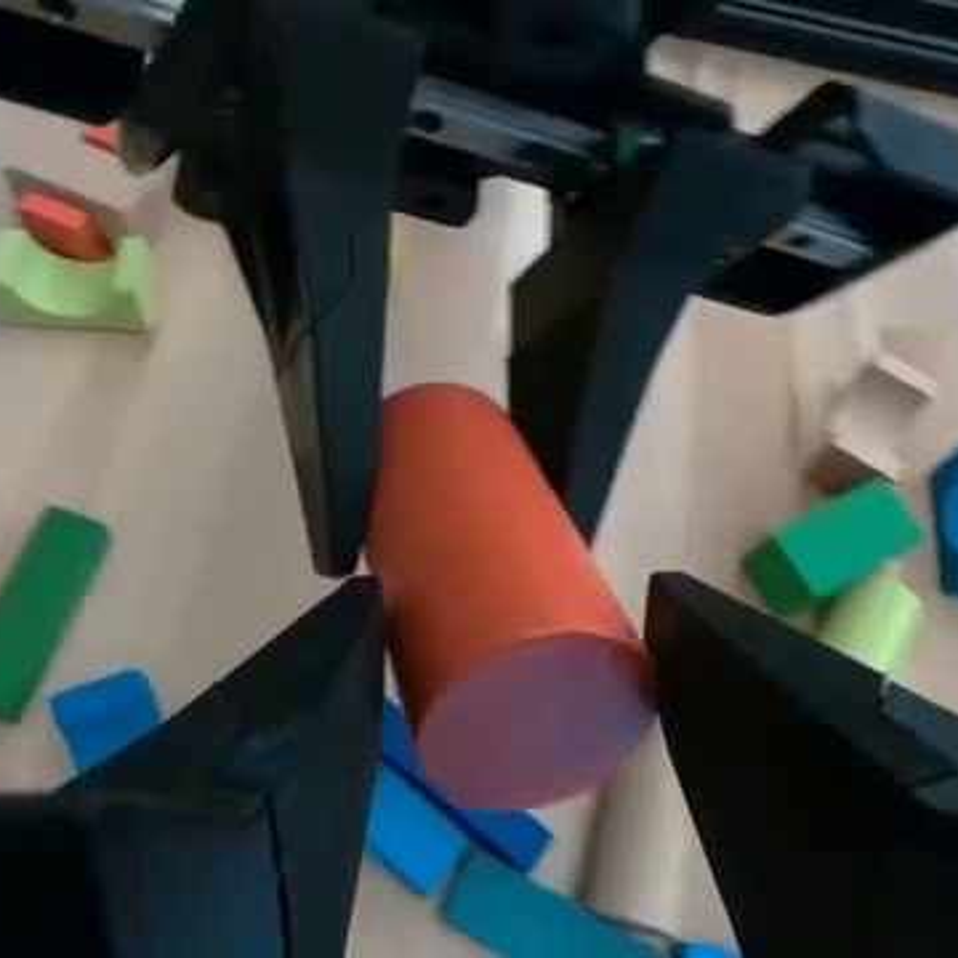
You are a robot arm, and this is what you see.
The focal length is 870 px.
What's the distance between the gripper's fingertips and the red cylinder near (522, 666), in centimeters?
1.7 cm.
